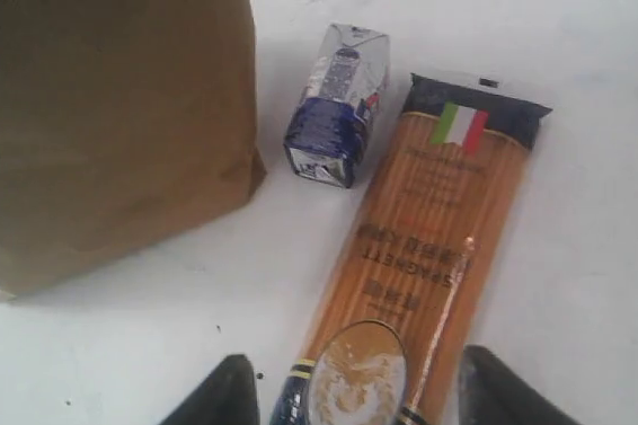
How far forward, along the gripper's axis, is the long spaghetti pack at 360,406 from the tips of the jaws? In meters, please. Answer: Still 0.147 meters.
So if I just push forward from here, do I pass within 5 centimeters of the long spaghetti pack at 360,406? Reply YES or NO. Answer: NO.
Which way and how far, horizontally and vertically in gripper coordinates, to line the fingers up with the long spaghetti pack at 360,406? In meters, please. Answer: Shift 0.008 meters to the right and 0.110 meters down.
